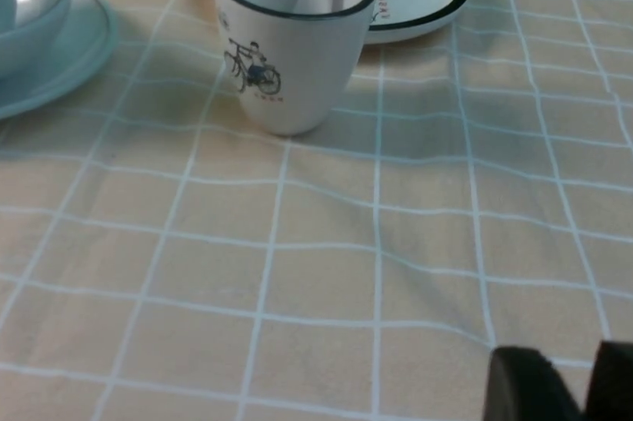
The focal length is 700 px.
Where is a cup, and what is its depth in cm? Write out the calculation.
Pixel: (294, 49)
Edges: (223, 42), (363, 42)
Apparent size = 363 - 223 = 140 px
Physical size ≈ 6.7 cm
Distance = focal length * physical size / apparent size = 700 * 6.7 / 140 = 33.5 cm
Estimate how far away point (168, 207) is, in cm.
32.2
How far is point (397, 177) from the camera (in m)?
0.355
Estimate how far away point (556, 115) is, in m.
0.413
